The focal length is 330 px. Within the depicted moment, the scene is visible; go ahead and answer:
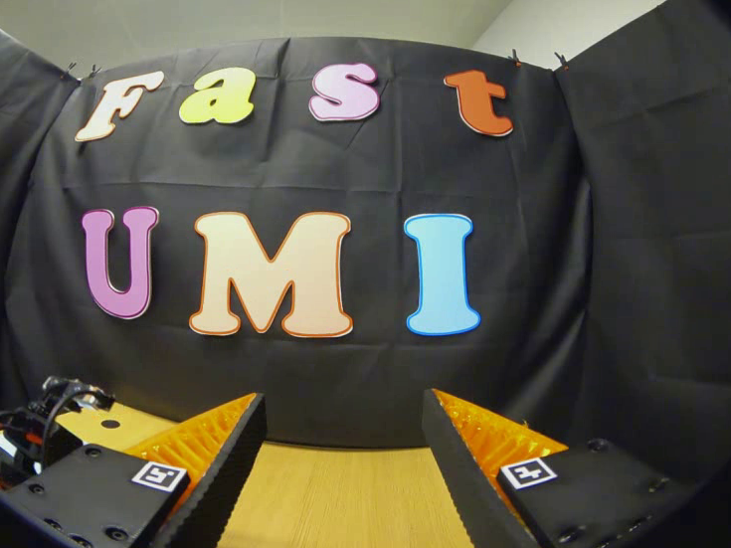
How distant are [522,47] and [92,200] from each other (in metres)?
2.227

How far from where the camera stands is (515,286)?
731 mm

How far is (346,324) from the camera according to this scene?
2.273ft

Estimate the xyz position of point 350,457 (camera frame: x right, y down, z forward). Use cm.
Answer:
(-2.9, 51.7, 66.4)

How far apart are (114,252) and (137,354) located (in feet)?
1.010

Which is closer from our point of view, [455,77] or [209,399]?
[209,399]

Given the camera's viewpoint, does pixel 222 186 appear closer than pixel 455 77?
Yes

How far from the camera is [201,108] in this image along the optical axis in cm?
71.3

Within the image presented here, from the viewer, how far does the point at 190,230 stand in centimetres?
66.7

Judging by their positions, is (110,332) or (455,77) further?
(455,77)

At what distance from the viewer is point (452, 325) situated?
2.334 feet

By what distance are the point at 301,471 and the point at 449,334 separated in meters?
0.502

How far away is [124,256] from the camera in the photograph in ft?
2.095

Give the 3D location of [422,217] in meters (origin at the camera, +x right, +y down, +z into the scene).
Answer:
(0.136, -0.152, 0.738)

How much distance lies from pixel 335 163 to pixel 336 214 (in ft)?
0.505

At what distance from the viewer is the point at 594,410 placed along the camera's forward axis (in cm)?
65.1

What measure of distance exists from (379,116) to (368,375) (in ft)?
2.438

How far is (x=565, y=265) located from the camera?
755mm

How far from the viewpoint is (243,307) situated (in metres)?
0.670

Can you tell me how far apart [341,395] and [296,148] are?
69.2cm

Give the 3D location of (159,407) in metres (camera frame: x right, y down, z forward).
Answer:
(-0.545, 0.423, 0.657)
